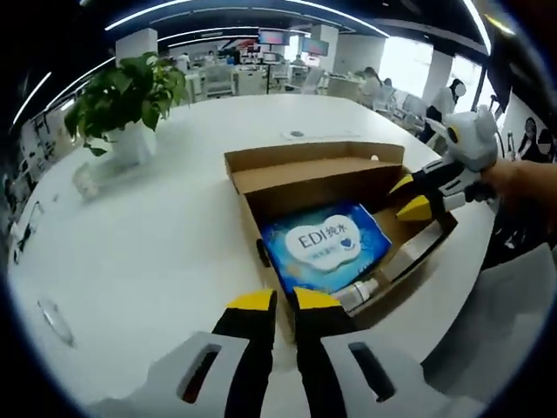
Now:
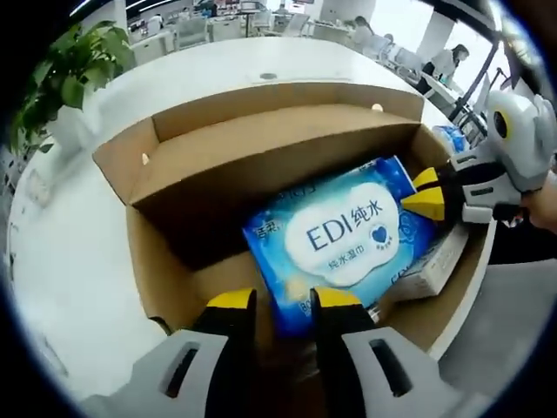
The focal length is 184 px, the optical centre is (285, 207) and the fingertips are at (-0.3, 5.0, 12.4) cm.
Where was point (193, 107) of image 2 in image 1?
[251, 153]
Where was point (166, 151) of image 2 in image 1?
[237, 177]
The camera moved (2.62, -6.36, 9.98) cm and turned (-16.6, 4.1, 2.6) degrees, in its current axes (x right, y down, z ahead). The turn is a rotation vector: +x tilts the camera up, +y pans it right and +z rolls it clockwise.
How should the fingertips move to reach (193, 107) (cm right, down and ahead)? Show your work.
Match in image 1: (251, 153)
Lens distortion: too large to triangulate
Depth by eye ~ 18.2 cm
Right of the camera ~ -11.3 cm
Down from the camera ~ -12.3 cm
Offset = (right, down, depth) - fingertips = (-11.3, -12.3, 18.2) - (-0.3, 5.0, 12.4) = (-11.0, -17.3, 5.8) cm
Would the fingertips close on that exact spot? no
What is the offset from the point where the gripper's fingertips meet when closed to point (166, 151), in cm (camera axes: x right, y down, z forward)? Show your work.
Match in image 1: (237, 177)
Lens distortion: too large to triangulate
Depth by eye ~ 14.0 cm
Right of the camera ~ -11.1 cm
Down from the camera ~ -5.2 cm
Offset = (right, down, depth) - fingertips = (-11.1, -5.2, 14.0) - (-0.3, 5.0, 12.4) = (-10.8, -10.2, 1.6) cm
Would the fingertips close on that exact spot? no
